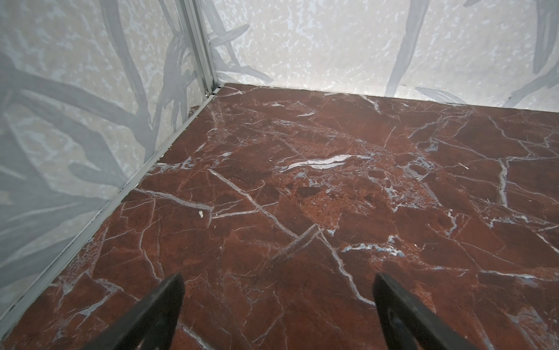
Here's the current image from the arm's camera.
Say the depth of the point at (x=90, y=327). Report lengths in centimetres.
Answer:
Close to 15.0 centimetres.
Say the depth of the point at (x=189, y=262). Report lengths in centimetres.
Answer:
Close to 17.9 centimetres.
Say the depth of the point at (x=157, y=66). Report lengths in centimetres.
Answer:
Close to 33.6 centimetres.
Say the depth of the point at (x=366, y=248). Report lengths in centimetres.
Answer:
Close to 18.5 centimetres.
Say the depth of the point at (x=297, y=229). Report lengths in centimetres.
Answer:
Close to 19.9 centimetres.
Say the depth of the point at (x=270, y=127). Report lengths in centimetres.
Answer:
Close to 31.3 centimetres.
